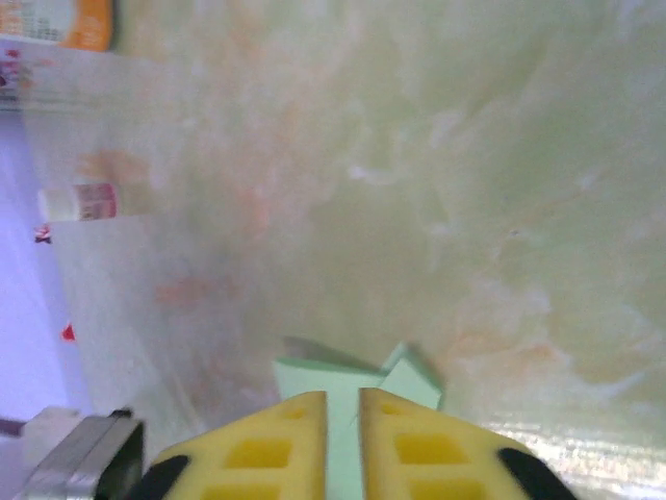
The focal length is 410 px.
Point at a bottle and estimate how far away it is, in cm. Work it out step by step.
Location: (102, 200)
Edge pixels: (94, 183), (97, 219)
Span in the image = √((97 - 94)² + (219 - 183)²) = 36 px
Real span ≈ 2.8 cm
Distance = focal length · real span / span in the image = 410 · 2.8 / 36 = 31.9 cm
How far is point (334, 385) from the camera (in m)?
0.16
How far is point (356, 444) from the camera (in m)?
0.16
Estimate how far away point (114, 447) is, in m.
0.15
